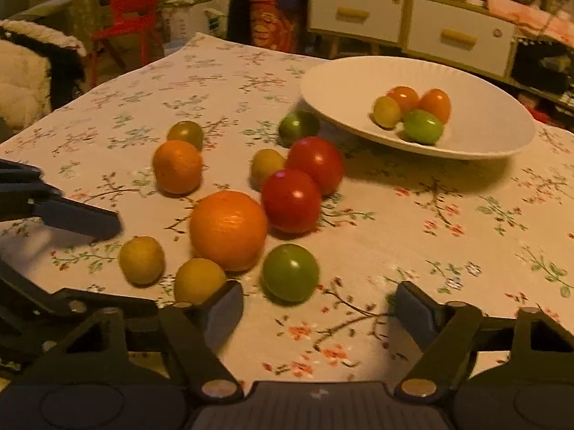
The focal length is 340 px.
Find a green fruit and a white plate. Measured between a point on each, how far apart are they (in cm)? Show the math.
Green fruit: at (423, 128), depth ≈ 25.5 cm
White plate: at (488, 124), depth ≈ 27.6 cm
Offset in the image plane ≈ 7.4 cm
Depth offset = 27.6 - 25.5 = 2.1 cm
Total distance = √(offset in the image plane² + depth offset²) = √(7.4² + 2.1²) = 7.7 cm
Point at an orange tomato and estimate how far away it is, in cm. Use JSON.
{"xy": [435, 102], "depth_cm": 27.4}
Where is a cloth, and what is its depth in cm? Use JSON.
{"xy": [564, 229], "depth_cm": 20.0}
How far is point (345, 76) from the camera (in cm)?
32.0
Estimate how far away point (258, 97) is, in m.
0.338
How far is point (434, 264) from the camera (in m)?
0.177
